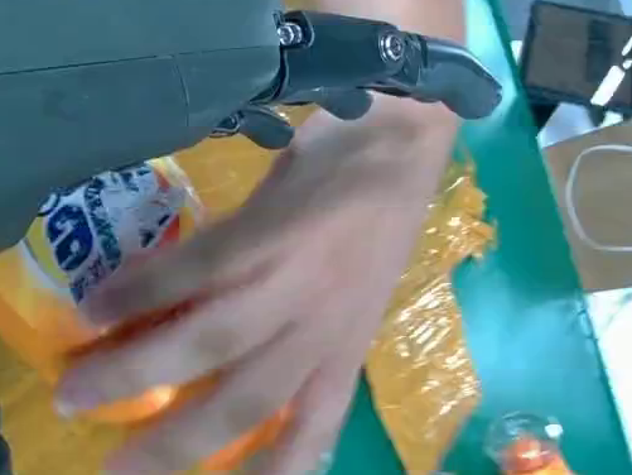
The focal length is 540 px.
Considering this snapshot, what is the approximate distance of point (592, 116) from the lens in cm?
66.9

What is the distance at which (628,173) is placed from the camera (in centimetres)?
62.3

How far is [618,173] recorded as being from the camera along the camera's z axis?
2.061 feet

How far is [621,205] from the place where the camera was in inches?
24.90

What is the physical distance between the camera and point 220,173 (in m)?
0.321

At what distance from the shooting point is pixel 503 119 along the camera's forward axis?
0.603 m

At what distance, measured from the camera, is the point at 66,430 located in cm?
23.1

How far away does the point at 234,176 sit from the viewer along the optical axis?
32.7 centimetres
